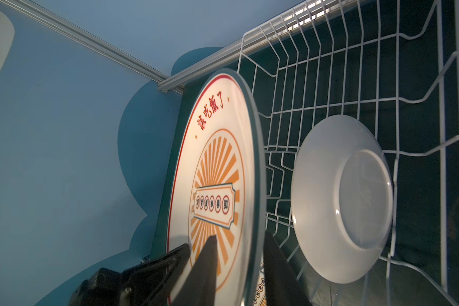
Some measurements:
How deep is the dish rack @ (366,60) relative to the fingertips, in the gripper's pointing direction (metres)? Approximately 0.297 metres.
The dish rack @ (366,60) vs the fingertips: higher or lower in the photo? The dish rack @ (366,60) is higher in the photo.
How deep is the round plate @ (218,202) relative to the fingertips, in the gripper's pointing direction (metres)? Approximately 0.048 metres.
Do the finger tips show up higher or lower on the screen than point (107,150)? The finger tips are lower in the shot.
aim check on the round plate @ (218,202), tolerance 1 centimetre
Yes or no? no
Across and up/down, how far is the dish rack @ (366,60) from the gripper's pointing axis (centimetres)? Shift 24.0 centimetres to the right and 7.6 centimetres up.
